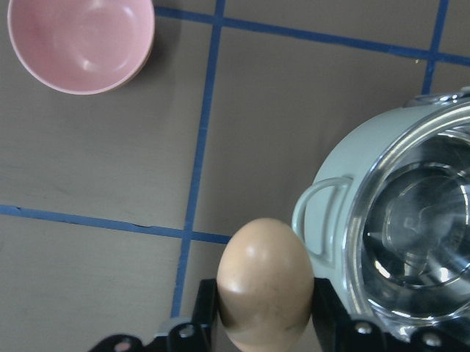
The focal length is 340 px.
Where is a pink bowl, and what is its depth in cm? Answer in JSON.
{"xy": [84, 47], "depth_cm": 35.8}
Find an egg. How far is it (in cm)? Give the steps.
Pixel: (265, 273)
Edge pixels: (217, 285), (313, 285)
Apparent size = 313 - 217 = 96 px
Actual size ≈ 4.1 cm
Distance from the camera = focal length · actual size / apparent size = 340 · 4.1 / 96 = 14.5 cm
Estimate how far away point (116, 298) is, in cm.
38.7
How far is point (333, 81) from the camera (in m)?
0.376
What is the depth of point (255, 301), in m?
0.134
